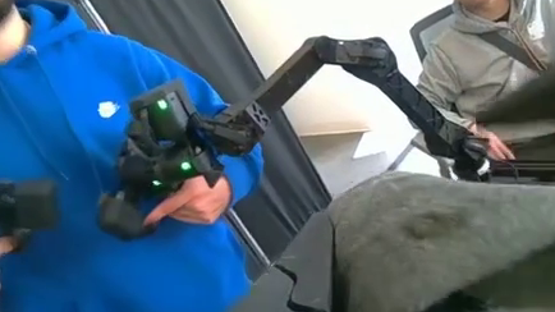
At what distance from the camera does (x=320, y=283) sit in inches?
2.63

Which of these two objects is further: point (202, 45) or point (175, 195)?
point (202, 45)

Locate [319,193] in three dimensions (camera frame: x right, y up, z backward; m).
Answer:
(0.264, -0.235, -2.572)

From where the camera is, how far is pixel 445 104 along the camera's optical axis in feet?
4.928

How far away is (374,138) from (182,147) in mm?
3058

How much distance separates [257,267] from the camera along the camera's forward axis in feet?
8.059

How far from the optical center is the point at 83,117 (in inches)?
25.53

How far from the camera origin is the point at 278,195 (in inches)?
96.62

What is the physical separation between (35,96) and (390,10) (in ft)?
8.484

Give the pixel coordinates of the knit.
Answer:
[496,234]

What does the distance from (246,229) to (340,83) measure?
1642 millimetres

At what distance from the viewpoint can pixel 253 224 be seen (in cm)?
244.1

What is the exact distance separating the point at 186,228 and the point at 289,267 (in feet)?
2.292

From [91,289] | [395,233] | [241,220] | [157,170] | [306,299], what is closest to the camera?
[306,299]

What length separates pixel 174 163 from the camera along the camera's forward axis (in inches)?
22.39

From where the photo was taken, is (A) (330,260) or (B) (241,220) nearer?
(A) (330,260)

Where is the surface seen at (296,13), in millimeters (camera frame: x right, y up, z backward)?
(140, 1041, -3017)

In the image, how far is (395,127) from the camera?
3.425 m
